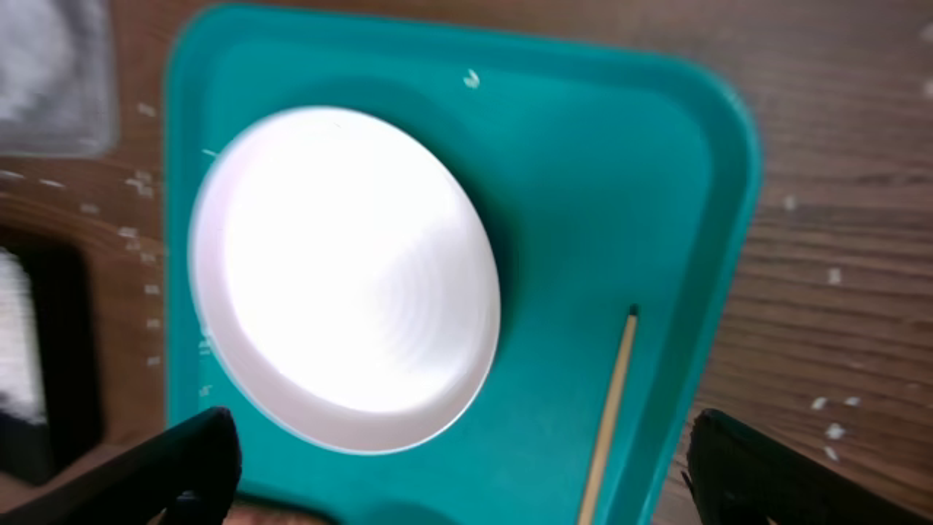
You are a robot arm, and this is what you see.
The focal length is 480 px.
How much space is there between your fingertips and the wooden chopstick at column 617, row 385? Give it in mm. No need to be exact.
The wooden chopstick at column 617, row 385 is 157 mm away.
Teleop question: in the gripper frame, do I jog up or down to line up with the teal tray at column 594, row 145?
For pointing at the teal tray at column 594, row 145, the required vertical shift in the gripper's frame is up.
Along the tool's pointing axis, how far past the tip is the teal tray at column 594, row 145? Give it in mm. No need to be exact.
144 mm forward.
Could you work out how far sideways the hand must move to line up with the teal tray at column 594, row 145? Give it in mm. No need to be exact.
Close to 58 mm to the right.
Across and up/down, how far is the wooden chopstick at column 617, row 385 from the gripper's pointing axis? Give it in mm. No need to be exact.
Move the gripper 75 mm to the right and 80 mm down.
